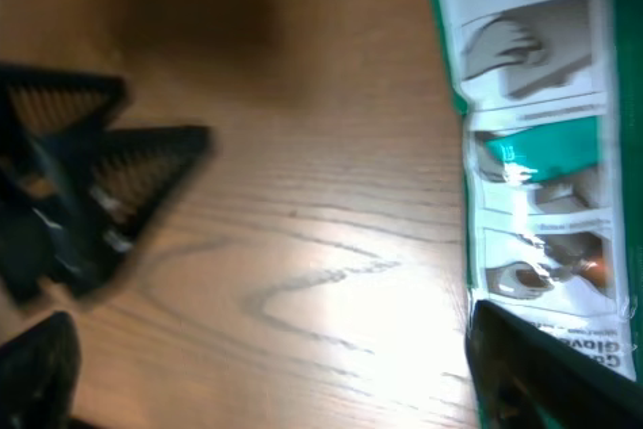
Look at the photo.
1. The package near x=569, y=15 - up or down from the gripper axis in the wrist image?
Up.
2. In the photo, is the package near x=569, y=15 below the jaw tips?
No.
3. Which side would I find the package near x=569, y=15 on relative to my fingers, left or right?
Right.
